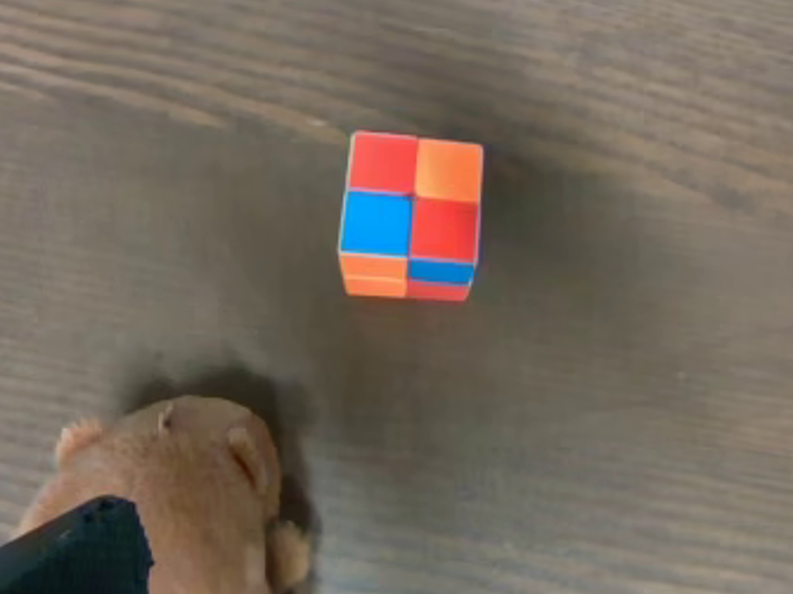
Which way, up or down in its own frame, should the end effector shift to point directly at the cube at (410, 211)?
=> down
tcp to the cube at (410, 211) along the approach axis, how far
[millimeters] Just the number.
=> 190
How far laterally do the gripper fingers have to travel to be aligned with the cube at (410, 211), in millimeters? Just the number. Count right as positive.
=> -32
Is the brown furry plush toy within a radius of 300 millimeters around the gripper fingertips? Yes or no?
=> Yes
